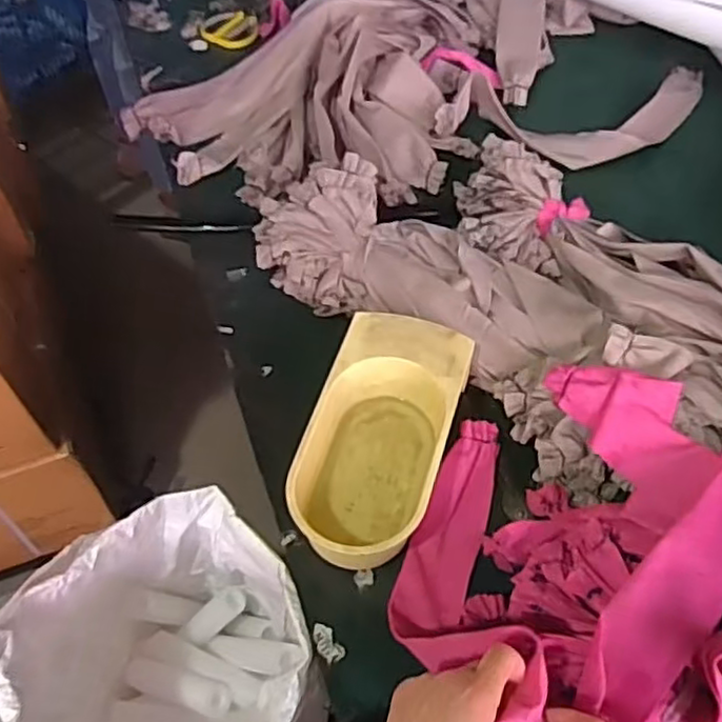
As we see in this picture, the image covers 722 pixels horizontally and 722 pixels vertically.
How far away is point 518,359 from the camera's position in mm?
812

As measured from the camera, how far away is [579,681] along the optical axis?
55.1 cm

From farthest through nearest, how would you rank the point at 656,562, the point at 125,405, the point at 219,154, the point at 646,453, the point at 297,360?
the point at 125,405 → the point at 219,154 → the point at 297,360 → the point at 646,453 → the point at 656,562

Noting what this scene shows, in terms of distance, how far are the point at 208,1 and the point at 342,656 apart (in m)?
1.121

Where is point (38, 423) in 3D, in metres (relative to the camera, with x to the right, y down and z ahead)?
(-0.456, 0.091, 1.024)

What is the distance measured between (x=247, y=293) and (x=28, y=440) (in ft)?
1.322

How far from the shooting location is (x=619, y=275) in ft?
2.681

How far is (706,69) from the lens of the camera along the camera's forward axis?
120.3 centimetres

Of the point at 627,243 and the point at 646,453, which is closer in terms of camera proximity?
the point at 646,453

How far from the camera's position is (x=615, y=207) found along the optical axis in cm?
109.4

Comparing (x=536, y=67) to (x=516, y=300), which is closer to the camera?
(x=516, y=300)

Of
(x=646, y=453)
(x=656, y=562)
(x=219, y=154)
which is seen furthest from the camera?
(x=219, y=154)

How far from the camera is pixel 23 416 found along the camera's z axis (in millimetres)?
1005

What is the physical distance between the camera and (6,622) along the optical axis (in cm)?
67.5

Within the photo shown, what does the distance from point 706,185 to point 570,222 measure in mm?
303

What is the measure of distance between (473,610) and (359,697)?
0.453 ft

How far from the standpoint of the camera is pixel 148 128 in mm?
1087

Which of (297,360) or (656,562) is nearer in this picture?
(656,562)

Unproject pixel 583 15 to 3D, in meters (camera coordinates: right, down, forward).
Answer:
(0.374, -0.573, 1.261)

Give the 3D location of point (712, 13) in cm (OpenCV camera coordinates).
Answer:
(54.1, -53.1, 115.6)

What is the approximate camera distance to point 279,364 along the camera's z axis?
0.898 m

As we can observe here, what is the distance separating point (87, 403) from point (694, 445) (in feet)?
3.678

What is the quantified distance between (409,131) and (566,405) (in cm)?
50.9
